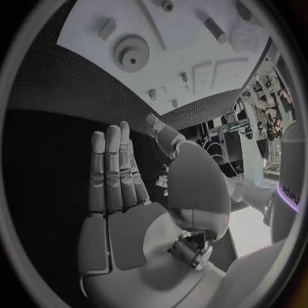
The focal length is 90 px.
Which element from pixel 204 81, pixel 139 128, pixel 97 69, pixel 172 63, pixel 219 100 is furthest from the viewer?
pixel 139 128

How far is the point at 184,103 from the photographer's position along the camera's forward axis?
0.313 m

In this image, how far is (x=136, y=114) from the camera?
332 millimetres

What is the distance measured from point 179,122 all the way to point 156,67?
41.0 centimetres

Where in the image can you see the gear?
[131, 52]

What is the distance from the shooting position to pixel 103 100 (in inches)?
7.97

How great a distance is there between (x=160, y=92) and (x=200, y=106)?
24.9 centimetres

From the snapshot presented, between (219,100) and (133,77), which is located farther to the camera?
(219,100)

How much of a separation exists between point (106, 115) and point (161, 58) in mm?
239

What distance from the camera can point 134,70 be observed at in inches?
5.05

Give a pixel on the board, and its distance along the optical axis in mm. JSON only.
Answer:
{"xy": [186, 71], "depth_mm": 164}

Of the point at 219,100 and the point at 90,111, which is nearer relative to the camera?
the point at 90,111

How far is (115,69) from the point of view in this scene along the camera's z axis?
0.130 metres

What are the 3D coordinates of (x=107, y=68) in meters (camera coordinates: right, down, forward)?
(-0.083, -0.131, 0.122)

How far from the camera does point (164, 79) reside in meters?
0.186

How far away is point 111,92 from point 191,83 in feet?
0.731

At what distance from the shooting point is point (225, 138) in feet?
2.882

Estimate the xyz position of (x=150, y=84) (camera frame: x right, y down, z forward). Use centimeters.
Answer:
(-0.1, -14.3, 19.5)

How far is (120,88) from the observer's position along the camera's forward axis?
186 mm
